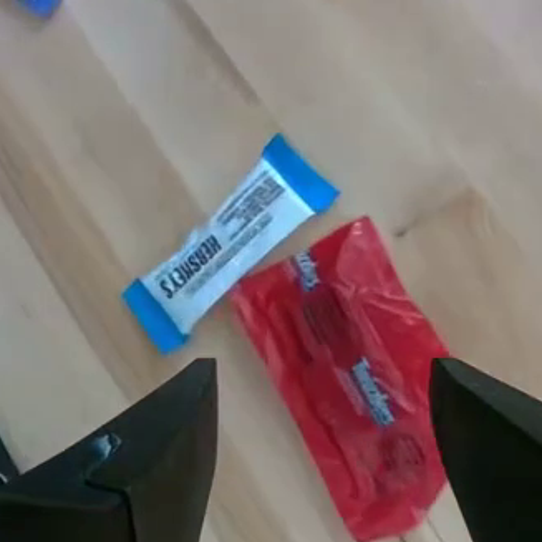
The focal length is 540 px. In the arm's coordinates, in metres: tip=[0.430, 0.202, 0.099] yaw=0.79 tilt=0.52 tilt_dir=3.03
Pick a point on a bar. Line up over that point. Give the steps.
Bar: at (229, 244)
Where the gripper would land: (403, 357)
Offset right in the picture ~ -0.065 m
Offset up in the picture ~ 0.043 m
Picture right, in the arm's axes = (cos(yaw), sin(yaw)) = (cos(0.79), sin(0.79)) = (0.704, 0.710)
Picture up, in the arm's axes = (-sin(yaw), cos(yaw)) = (-0.710, 0.704)
Move = offset right * picture right + offset up * picture up = -0.065 * (0.704, 0.710) + 0.043 * (-0.710, 0.704) = (-0.076, -0.016) m
Target = tip + move = (0.430, 0.202) + (-0.076, -0.016) = (0.354, 0.186) m
Length of the move = sqrt((-0.076)**2 + (-0.016)**2) = 0.078 m
Lined up to begin with (within 0.02 m)? 0.078 >= 0.02, so no
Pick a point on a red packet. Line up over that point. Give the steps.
Red packet: at (350, 373)
Where the gripper would land: (403, 357)
Offset right in the picture ~ -0.019 m
Offset up in the picture ~ -0.006 m
Picture right, in the arm's axes = (cos(yaw), sin(yaw)) = (cos(0.79), sin(0.79)) = (0.704, 0.710)
Picture up, in the arm's axes = (-sin(yaw), cos(yaw)) = (-0.710, 0.704)
Move = offset right * picture right + offset up * picture up = -0.019 * (0.704, 0.710) + (-0.006) * (-0.710, 0.704) = (-0.009, -0.018) m
Target = tip + move = (0.430, 0.202) + (-0.009, -0.018) = (0.421, 0.184) m
Length of the move = sqrt((-0.009)**2 + (-0.018)**2) = 0.02012 m
Lined up to begin with (within 0.02 m)? 0.02012 >= 0.02, so no
